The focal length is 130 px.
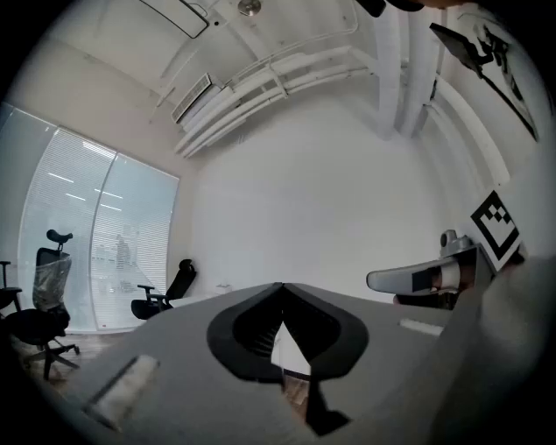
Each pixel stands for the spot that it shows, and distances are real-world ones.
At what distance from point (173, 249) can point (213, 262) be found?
79.0 centimetres

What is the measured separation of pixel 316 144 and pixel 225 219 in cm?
118.4

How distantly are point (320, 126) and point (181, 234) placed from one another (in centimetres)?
225.0

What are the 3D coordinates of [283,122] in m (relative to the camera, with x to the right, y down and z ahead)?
(0.059, -1.138, 1.285)

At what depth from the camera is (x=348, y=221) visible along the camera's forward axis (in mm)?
821

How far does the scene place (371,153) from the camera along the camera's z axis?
798 millimetres

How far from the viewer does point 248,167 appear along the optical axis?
1390 mm

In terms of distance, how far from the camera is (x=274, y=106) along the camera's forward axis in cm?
143.1

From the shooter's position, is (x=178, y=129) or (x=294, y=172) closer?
(x=294, y=172)

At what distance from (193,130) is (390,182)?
87.21 inches

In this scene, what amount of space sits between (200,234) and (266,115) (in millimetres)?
1825

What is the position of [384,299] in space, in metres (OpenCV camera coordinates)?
(0.654, 0.473, 0.615)

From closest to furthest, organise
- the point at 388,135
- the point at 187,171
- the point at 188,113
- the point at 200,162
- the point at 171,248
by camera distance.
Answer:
the point at 388,135 → the point at 188,113 → the point at 171,248 → the point at 187,171 → the point at 200,162

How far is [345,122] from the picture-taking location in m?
0.93

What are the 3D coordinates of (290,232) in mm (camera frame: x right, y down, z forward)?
(94, 78, 1010)

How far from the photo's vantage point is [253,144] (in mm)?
1438

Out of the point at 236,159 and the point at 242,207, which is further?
the point at 236,159

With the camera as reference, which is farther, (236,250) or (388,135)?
(236,250)

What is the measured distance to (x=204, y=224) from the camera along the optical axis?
1613 millimetres

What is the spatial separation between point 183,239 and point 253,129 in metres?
1.92

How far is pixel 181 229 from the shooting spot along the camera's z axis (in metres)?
1.75

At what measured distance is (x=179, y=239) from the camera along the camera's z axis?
169.5 centimetres

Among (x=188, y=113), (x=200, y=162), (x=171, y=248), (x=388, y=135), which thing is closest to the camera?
(x=388, y=135)
